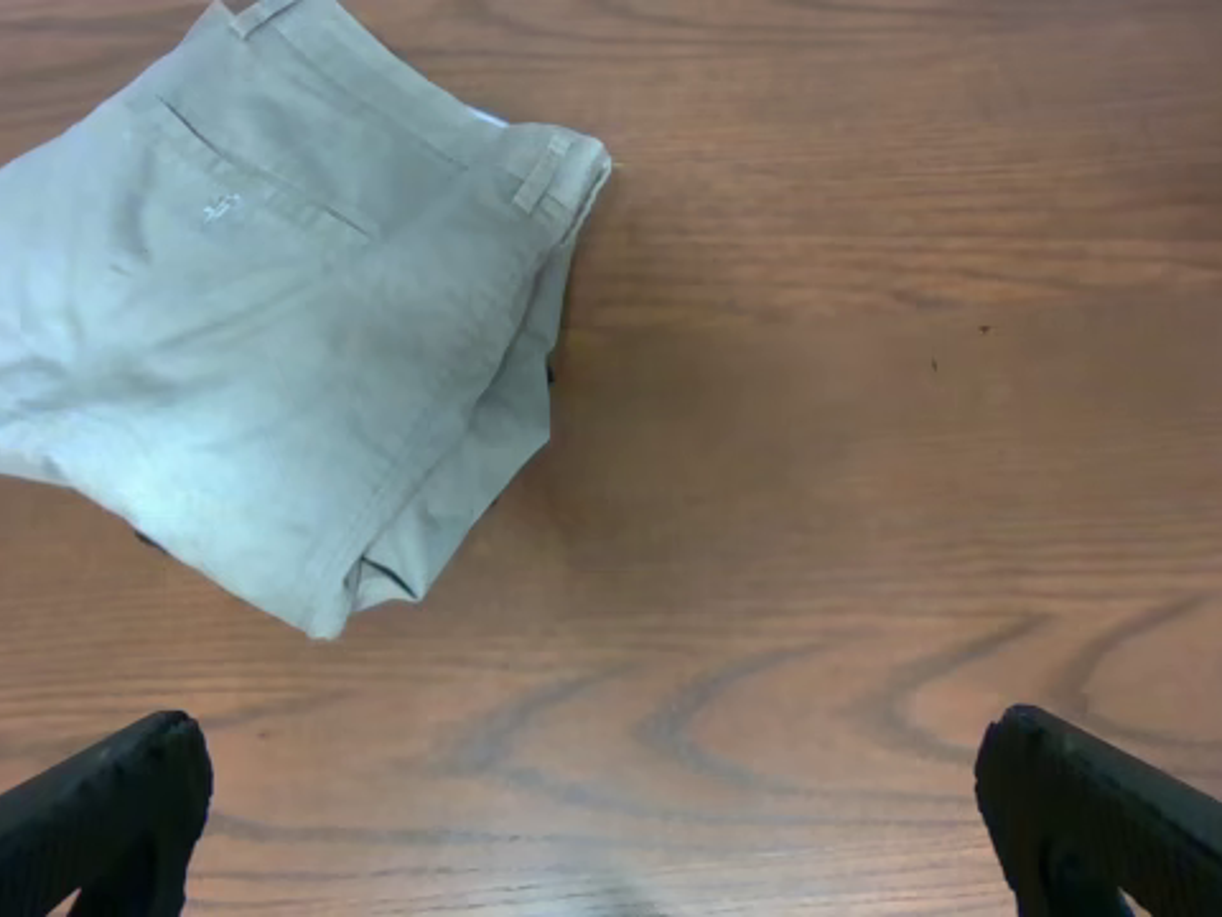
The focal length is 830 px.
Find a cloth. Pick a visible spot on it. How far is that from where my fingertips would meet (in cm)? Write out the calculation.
Where the fingertips would meet: pixel (588, 752), depth ≈ 9.5 cm
Cloth: pixel (220, 329), depth ≈ 34.1 cm
Forward = object depth - fingertip depth = 34.1 - 9.5 = 24.6 cm
Right of the fingertips ≈ -15.5 cm
Down from the fingertips ≈ -8.8 cm
Straight-line distance = √(forward² + right² + down²) = √(24.6² + (-15.5)² + (-8.8)²) = 30.4 cm
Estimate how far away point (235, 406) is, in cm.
32.8
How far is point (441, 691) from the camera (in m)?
0.422
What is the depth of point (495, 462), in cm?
37.1
